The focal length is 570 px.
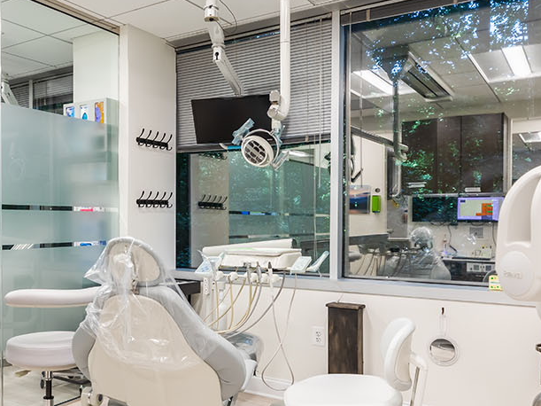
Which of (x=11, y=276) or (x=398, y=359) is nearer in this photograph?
(x=398, y=359)

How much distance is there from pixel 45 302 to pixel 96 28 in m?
2.32

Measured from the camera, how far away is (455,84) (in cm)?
374

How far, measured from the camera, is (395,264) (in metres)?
3.82

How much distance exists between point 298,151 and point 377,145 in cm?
50

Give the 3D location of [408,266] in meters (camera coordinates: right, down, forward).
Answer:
(0.82, 0.41, 3.79)

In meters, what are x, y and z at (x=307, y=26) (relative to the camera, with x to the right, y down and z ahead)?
(0.21, -1.16, 4.08)

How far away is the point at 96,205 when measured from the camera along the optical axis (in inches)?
150

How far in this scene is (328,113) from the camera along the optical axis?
3.97m

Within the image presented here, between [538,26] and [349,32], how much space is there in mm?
1023

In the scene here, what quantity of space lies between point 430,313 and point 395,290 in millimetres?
230

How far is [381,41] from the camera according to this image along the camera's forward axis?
3.95 metres

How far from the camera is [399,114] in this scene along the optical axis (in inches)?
152

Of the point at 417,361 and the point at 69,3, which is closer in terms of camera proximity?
the point at 417,361

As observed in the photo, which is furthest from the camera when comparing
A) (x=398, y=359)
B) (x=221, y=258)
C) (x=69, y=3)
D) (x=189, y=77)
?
(x=189, y=77)

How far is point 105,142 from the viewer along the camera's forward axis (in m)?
3.91

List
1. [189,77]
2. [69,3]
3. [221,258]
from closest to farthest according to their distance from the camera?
[221,258]
[69,3]
[189,77]

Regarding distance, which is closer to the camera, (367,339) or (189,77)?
(367,339)

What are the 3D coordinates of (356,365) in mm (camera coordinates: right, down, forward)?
(480, 960, 3464)

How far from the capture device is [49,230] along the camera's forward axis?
339cm

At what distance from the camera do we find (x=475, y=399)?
11.1ft

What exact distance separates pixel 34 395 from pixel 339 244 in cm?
218

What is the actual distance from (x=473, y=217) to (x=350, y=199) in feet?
2.33
